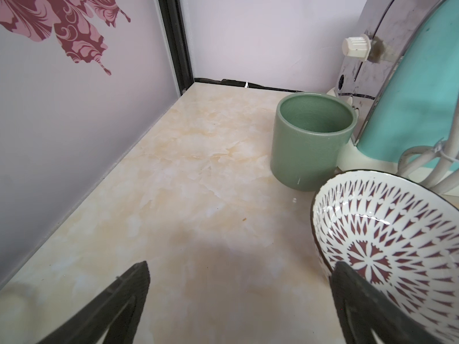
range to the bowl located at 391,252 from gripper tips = 141 mm
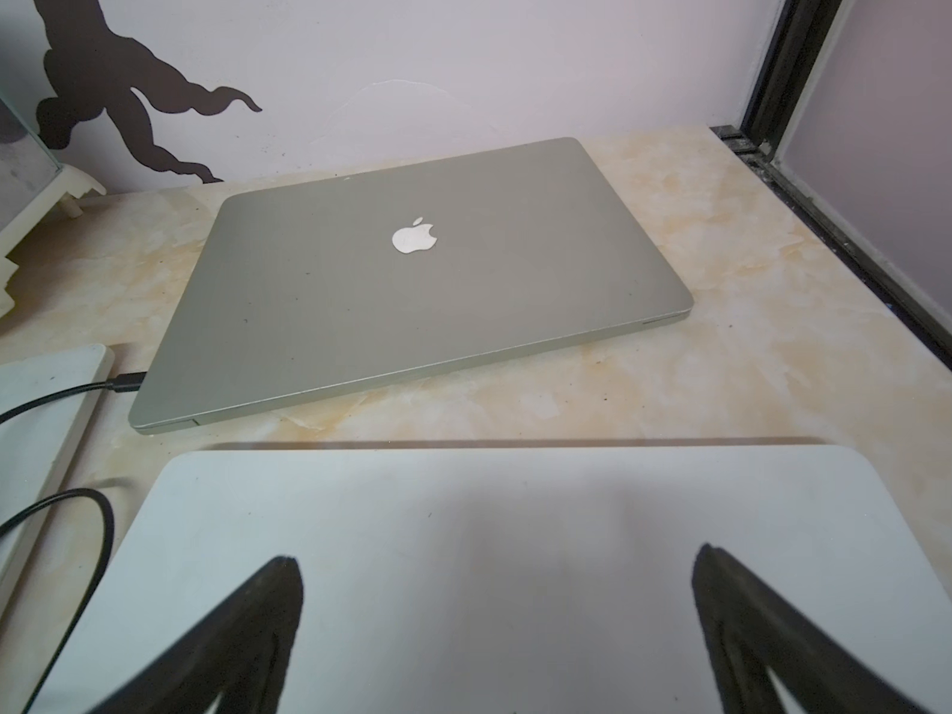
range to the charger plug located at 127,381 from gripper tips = 248 mm
